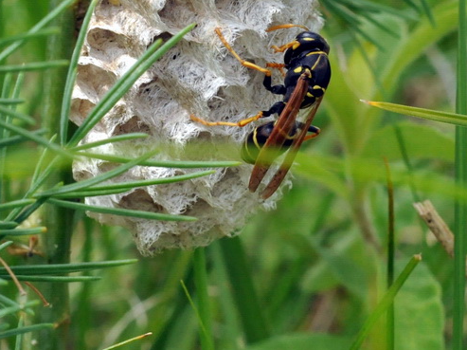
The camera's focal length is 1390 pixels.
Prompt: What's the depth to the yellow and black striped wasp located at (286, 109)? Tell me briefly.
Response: Depth: 5.4 inches.

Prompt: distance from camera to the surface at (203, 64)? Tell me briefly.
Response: Depth: 5.1 inches.

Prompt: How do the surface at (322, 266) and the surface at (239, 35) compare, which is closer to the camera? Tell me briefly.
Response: Looks like the surface at (239, 35).

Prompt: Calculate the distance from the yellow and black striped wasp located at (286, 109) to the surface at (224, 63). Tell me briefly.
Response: The distance is about 0.4 inches.

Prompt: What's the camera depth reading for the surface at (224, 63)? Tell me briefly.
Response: Somewhere near 5.1 inches.

